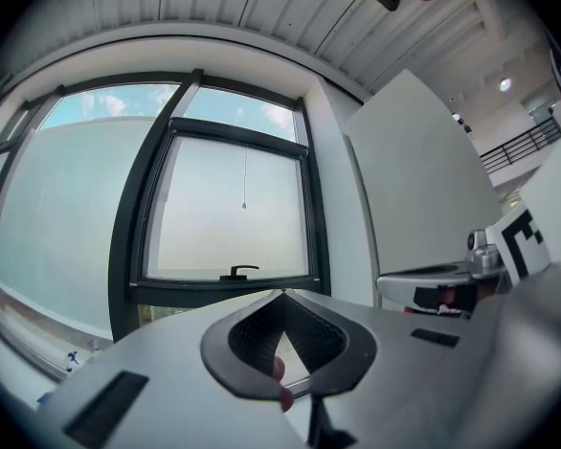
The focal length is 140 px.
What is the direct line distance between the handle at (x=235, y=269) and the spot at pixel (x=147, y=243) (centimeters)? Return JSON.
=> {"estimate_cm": 40.0}
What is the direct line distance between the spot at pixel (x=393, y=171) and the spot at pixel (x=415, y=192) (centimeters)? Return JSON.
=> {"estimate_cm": 11.5}
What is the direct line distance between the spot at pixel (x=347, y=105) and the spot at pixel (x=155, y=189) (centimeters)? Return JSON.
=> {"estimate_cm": 139.8}
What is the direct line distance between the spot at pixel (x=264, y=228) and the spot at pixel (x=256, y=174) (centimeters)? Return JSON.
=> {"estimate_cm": 32.1}
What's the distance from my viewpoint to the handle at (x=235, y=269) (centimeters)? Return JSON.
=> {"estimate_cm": 61.2}
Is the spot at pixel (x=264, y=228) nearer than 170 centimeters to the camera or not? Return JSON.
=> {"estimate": true}
